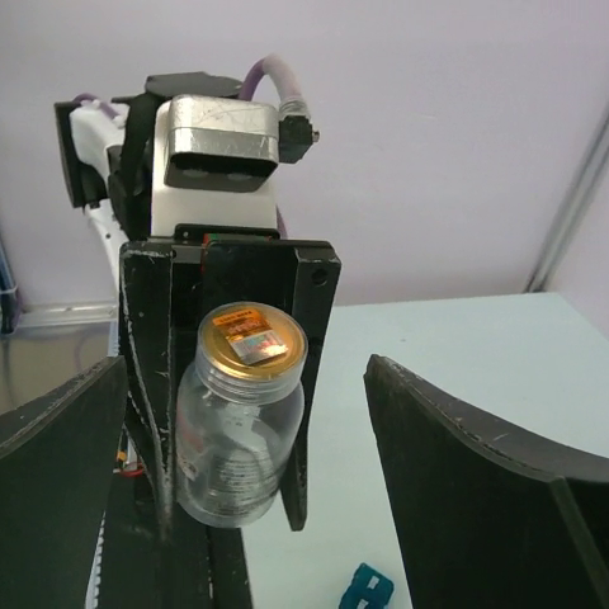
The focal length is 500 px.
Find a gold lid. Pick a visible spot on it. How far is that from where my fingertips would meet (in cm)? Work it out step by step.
Where the fingertips would meet: at (245, 364), depth ≈ 14.9 cm
Gold lid: at (222, 355), depth ≈ 17.3 cm
Forward = object depth - fingertip depth = 17.3 - 14.9 = 2.4 cm
Right of the fingertips ≈ -0.8 cm
Down from the fingertips ≈ 0.0 cm
Total distance = √(forward² + right² + down²) = √(2.4² + (-0.8)² + 0.0²) = 2.5 cm
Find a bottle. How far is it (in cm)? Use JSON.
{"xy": [239, 402], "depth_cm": 17.4}
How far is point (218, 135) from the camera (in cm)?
18.8
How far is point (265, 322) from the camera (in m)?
0.19
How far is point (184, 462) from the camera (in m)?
0.20
